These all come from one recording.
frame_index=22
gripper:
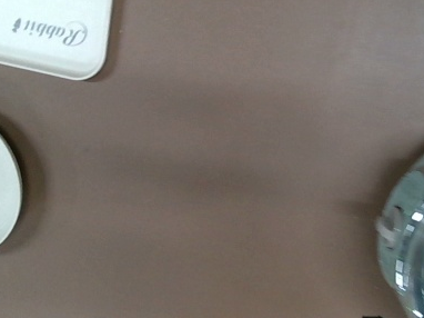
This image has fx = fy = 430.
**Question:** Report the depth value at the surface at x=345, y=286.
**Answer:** about 0.492 m

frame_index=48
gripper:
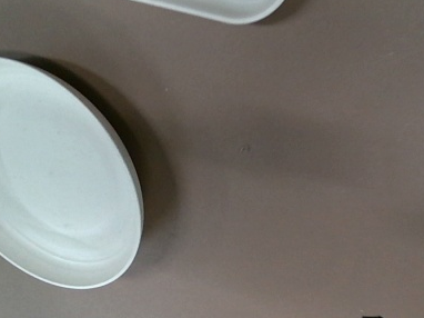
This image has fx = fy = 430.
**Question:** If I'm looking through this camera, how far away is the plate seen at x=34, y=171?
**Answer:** about 0.376 m

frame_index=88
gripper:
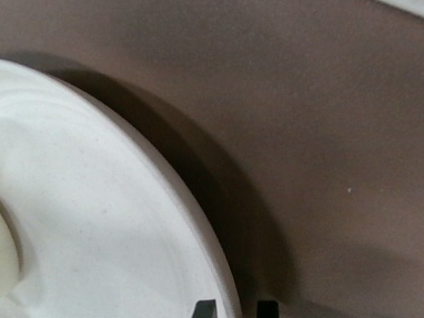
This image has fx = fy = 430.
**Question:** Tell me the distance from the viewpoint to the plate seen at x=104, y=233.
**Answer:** about 0.185 m

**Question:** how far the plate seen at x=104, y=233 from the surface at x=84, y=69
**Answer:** about 0.067 m

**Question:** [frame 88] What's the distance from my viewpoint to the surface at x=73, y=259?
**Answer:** about 0.202 m

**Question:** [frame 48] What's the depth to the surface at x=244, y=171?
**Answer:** about 0.293 m

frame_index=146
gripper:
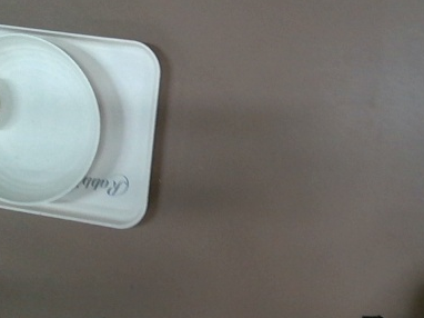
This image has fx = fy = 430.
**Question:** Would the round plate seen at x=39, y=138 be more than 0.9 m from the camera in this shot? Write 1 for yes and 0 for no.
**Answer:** 0

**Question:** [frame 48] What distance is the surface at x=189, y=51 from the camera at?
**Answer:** about 0.274 m

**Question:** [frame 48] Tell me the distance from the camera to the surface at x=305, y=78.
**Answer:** about 0.249 m

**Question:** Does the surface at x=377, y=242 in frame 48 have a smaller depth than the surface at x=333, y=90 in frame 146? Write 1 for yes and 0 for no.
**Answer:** 1

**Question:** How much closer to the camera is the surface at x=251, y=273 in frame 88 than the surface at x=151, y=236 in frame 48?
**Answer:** 0.194 m

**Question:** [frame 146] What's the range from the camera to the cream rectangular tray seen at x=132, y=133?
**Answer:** about 0.521 m

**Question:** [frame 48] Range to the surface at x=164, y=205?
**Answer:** about 0.337 m

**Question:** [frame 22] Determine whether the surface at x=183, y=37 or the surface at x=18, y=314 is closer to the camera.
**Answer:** the surface at x=183, y=37

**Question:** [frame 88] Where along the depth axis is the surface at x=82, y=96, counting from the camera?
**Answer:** about 0.144 m

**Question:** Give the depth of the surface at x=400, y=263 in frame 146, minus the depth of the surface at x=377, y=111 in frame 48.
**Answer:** 0.229 m

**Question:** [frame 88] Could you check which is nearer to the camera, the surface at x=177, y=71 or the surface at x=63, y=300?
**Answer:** the surface at x=177, y=71

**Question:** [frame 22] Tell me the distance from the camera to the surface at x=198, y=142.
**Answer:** about 0.497 m

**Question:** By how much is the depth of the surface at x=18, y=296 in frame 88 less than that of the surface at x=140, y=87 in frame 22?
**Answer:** 0.261 m

